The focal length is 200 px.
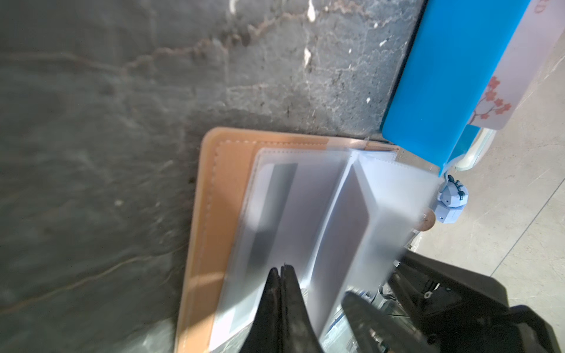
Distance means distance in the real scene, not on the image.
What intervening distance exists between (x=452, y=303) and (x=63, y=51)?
21.9cm

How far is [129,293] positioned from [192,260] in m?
0.019

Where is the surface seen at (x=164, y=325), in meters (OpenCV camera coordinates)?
(-0.045, 0.057, 0.077)

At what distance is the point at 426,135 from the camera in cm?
10.8

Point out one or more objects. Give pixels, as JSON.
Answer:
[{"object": "card holder", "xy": [213, 213]}]

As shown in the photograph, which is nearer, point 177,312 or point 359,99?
point 177,312

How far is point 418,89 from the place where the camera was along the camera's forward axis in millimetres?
110

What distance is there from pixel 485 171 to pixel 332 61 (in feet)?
2.225

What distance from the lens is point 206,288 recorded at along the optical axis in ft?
0.251

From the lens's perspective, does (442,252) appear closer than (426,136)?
No

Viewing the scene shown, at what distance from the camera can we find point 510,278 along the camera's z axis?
1.644ft

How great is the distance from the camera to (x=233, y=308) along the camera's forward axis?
9.4cm

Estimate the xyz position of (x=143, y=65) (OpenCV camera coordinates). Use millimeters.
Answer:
(-30, -21, 43)

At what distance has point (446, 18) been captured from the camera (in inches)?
3.86

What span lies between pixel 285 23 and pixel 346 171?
7.3cm

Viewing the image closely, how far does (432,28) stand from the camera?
0.103 m

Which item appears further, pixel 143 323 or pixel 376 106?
pixel 376 106

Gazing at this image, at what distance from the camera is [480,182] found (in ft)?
1.724
